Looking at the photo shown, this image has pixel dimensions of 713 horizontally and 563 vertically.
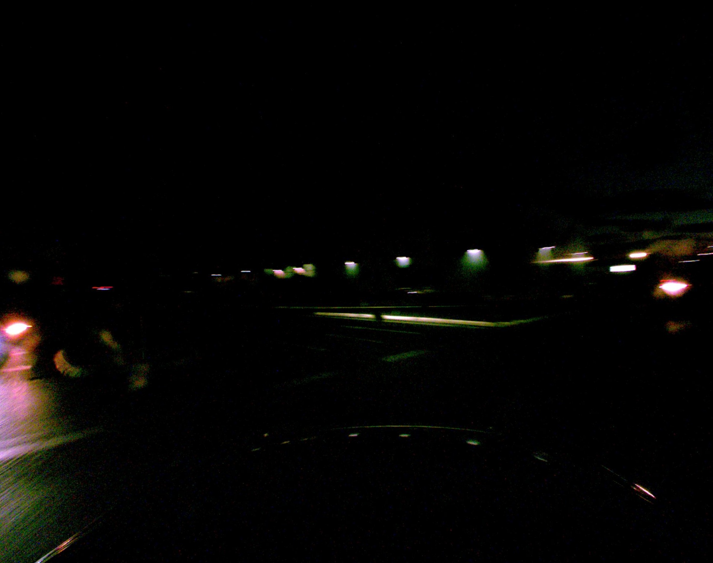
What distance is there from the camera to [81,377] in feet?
27.3

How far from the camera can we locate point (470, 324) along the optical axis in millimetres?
13315

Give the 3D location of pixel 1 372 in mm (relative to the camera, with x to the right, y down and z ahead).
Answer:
(-9058, 2339, 9904)

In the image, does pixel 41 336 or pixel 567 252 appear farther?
pixel 567 252

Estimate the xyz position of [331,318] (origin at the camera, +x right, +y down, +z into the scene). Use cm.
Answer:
(-100, 191, 1849)

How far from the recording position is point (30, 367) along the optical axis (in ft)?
33.9

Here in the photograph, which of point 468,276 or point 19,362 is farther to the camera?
point 468,276

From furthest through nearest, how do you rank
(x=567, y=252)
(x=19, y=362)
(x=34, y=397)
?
(x=567, y=252) > (x=19, y=362) > (x=34, y=397)

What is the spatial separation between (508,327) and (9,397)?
1282 centimetres

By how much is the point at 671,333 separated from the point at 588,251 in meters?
64.4

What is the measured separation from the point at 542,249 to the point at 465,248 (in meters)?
9.40

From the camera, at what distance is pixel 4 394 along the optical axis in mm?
7126

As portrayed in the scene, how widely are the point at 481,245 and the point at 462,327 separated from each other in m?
33.4

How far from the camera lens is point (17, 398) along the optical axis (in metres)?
6.77

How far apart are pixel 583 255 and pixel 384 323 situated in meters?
59.3

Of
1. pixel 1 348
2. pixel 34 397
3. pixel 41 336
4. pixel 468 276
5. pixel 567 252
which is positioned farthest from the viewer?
pixel 567 252

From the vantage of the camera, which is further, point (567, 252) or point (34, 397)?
point (567, 252)

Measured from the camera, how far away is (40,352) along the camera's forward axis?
527 inches

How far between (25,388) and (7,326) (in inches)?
227

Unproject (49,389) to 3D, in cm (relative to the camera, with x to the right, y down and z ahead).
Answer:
(-586, 208, 734)

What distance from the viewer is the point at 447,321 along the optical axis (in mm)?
14391

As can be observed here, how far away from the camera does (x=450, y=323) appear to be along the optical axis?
13924 mm

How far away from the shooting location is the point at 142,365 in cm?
851
